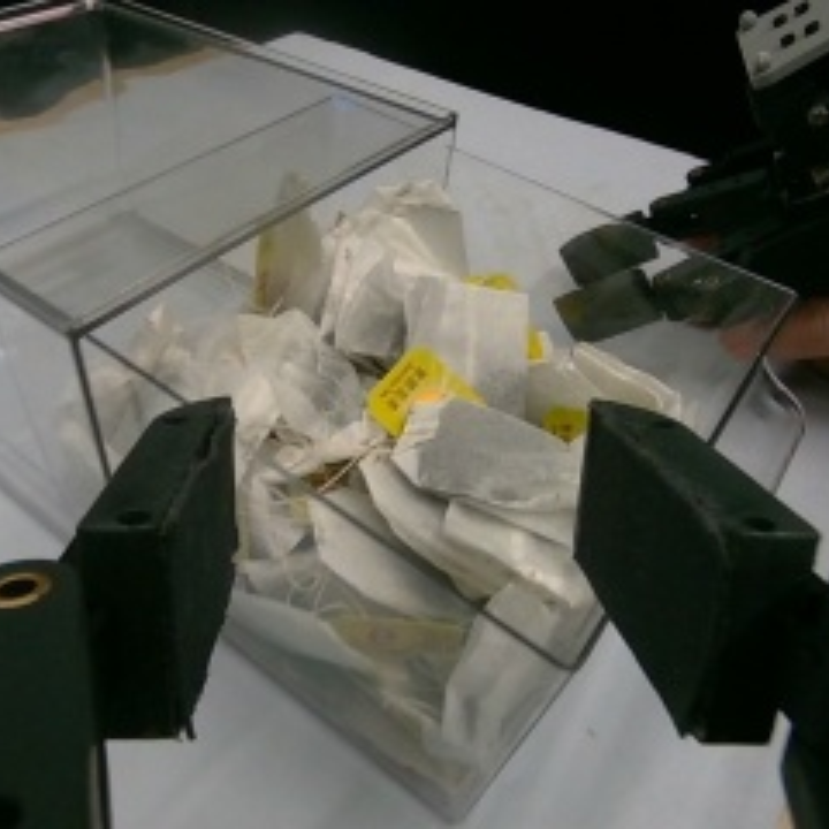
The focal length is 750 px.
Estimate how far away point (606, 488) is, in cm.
9.3
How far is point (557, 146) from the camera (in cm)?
49.6
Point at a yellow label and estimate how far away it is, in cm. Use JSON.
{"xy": [419, 381], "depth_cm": 22.1}
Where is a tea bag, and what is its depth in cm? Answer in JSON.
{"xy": [471, 454], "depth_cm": 19.8}
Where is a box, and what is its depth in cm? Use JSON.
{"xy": [67, 181], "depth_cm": 36.2}
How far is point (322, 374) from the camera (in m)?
0.224
